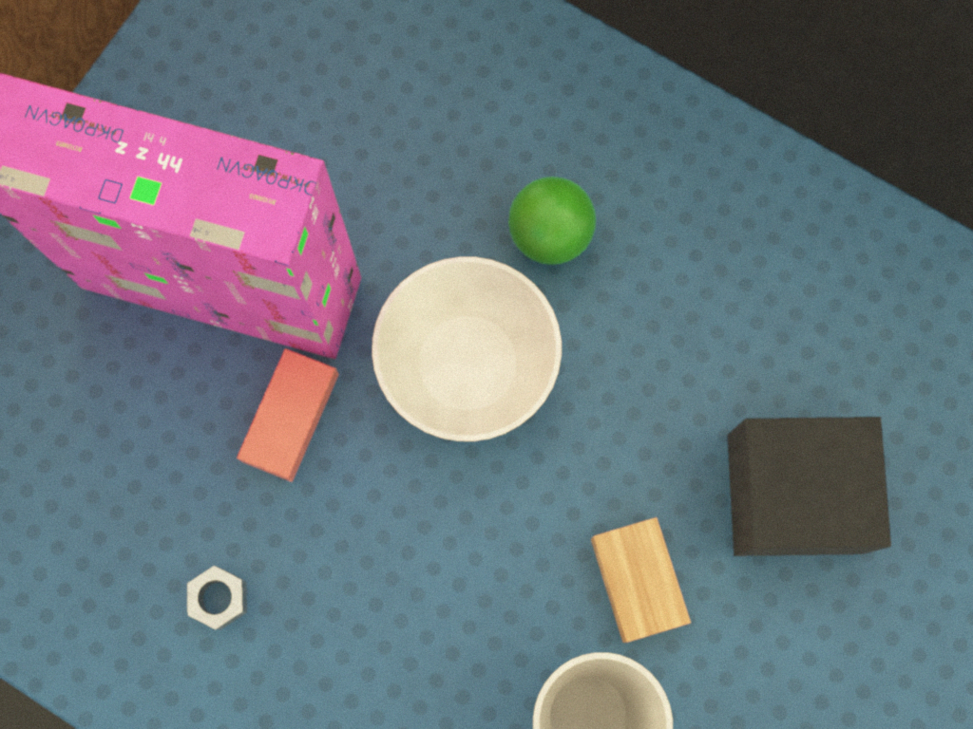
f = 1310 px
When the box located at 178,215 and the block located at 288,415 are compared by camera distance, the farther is the block.
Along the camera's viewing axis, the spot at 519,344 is 32 inches out.
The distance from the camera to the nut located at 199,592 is 31 inches.
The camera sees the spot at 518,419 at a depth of 31 inches.
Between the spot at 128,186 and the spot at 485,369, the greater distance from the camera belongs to the spot at 485,369.
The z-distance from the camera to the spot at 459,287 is 32 inches.
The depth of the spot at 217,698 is 31 inches.
